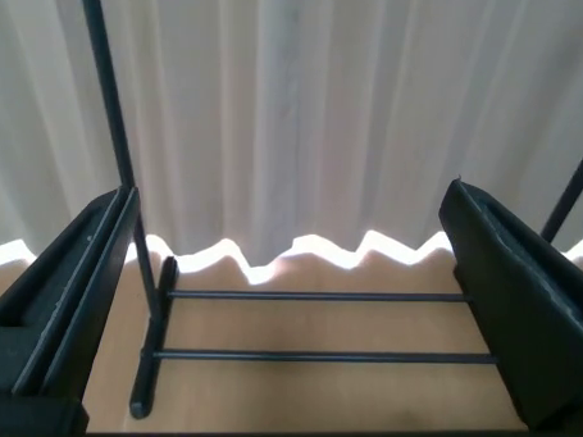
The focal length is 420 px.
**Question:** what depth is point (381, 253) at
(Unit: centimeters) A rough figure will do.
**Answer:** 115

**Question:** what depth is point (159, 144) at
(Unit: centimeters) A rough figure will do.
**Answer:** 88

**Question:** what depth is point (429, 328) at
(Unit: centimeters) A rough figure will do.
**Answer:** 98

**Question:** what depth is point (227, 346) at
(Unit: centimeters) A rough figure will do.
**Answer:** 91

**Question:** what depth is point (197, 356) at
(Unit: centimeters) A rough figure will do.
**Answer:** 87

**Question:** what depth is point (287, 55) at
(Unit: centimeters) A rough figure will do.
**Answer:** 77

